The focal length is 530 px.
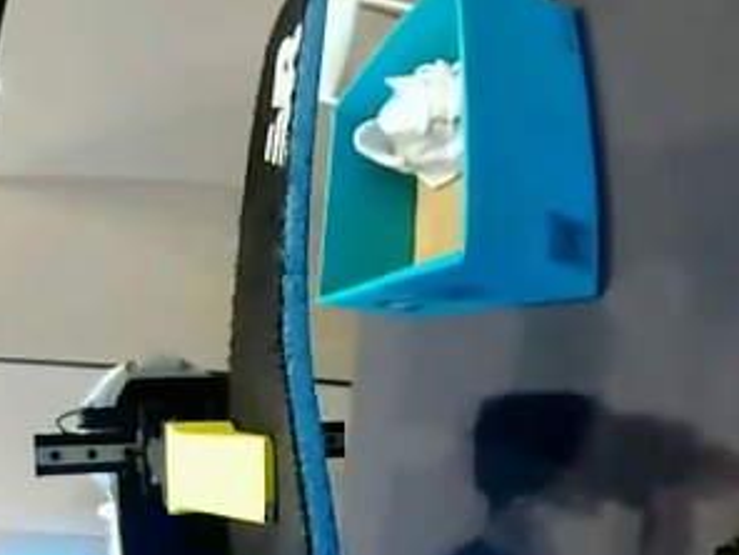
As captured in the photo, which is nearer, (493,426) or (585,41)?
(585,41)

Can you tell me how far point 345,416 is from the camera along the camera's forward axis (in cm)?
169.6

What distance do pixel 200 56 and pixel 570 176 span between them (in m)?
1.647

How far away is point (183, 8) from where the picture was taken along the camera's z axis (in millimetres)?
1647

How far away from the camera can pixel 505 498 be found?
0.484 m

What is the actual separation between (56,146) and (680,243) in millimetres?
1880

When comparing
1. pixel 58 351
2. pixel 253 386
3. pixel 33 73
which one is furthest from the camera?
pixel 33 73

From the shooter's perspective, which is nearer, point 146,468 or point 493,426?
point 146,468

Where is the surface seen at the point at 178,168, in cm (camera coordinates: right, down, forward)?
(-66.0, -41.4, 177.7)

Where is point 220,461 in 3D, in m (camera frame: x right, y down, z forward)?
(-0.037, 0.046, 0.123)

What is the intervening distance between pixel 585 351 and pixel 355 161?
1.459ft

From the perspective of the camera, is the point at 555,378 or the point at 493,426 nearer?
the point at 555,378

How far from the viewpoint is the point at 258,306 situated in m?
0.127

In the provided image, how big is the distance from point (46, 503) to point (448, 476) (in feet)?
5.524

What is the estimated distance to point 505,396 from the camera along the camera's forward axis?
0.521 m

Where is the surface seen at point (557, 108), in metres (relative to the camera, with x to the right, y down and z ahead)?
(0.167, -0.156, 0.432)

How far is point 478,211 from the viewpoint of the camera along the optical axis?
37.8 cm

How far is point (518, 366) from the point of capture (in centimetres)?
51.0

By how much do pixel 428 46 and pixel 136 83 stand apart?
4.797 feet

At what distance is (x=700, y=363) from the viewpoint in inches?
12.31

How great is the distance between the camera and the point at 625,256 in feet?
1.308

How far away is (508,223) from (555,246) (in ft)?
0.162

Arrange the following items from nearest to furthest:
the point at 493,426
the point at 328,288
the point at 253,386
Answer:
the point at 253,386, the point at 493,426, the point at 328,288
